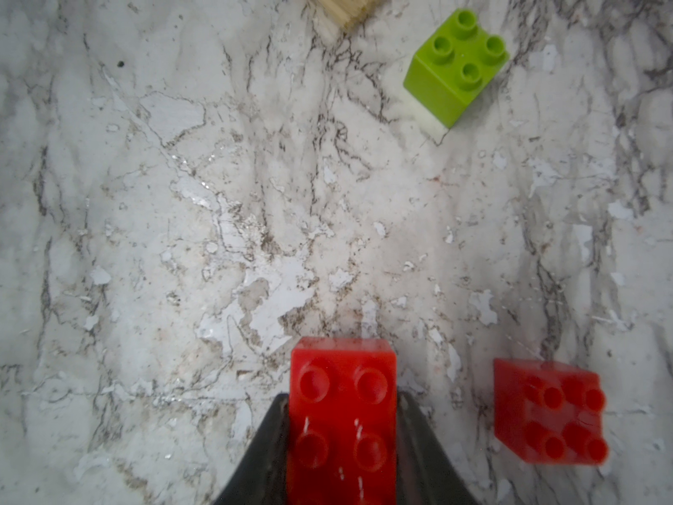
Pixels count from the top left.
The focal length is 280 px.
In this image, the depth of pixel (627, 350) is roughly 5 inches.
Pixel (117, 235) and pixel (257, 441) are 4 inches apart.
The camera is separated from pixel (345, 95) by 5 inches.
